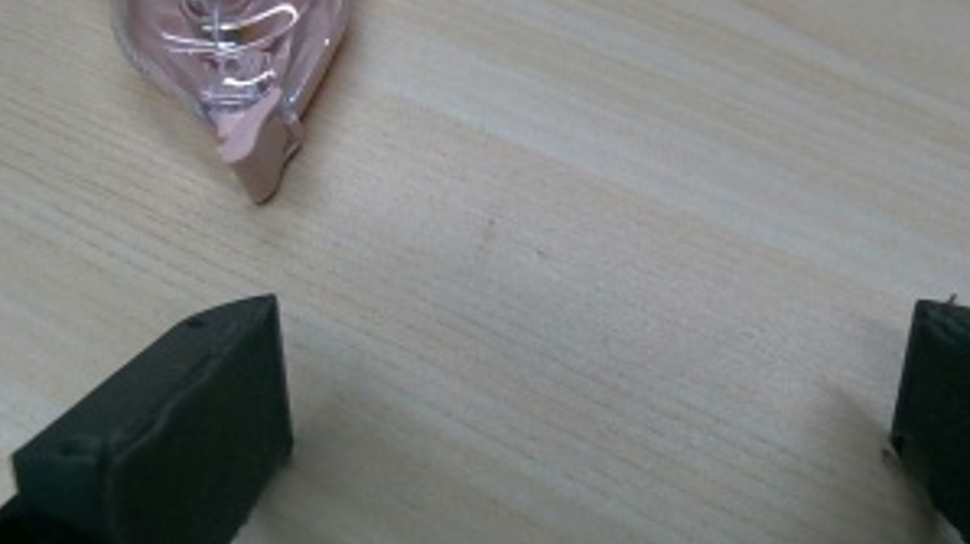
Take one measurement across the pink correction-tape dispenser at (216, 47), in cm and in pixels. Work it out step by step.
Physical span ≈ 3.6 cm
Edge pixels: (122, 47), (336, 47)
Apparent span = 336 - 122 = 214 px
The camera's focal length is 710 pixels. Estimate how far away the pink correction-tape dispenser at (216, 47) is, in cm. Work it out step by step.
Depth = focal length × physical span / apparent span = 710 × 3.6 / 214 = 11.9 cm
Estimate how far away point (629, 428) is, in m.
0.100
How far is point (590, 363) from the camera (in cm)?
10.5
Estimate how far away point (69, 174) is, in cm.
12.1
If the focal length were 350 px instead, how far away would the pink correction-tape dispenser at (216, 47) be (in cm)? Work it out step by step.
Depth = focal length × physical span / apparent span = 350 × 3.6 / 214 = 5.9 cm
